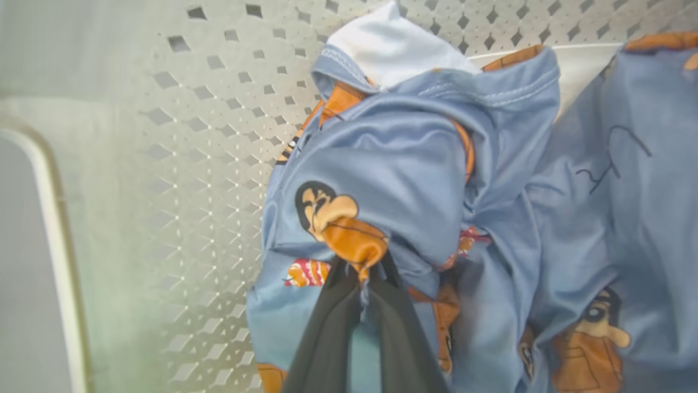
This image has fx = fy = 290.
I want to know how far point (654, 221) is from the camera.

Around 95mm

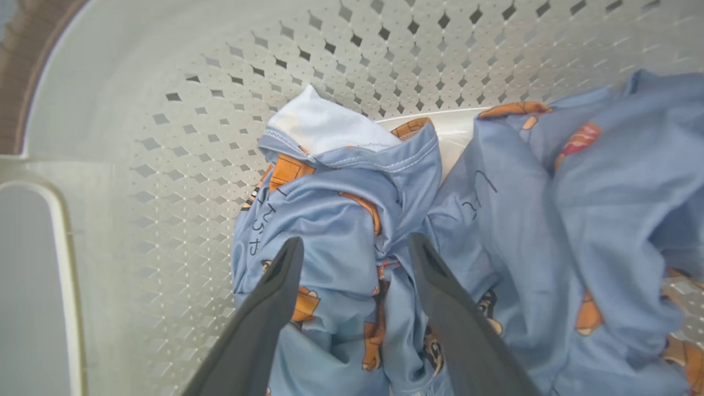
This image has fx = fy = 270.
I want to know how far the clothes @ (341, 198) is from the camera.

Around 155mm

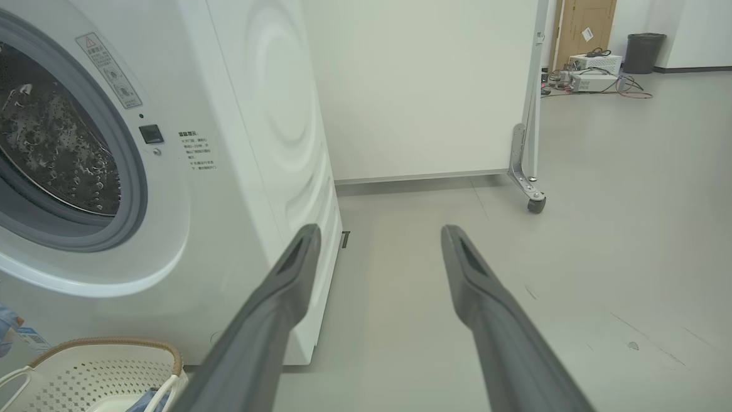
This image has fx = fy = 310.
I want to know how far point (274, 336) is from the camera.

Around 71mm

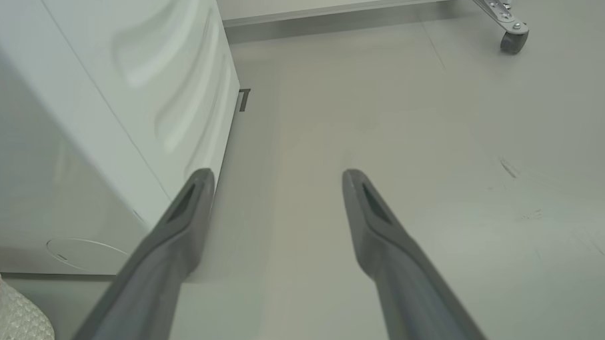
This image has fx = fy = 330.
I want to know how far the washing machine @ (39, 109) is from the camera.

Around 219mm

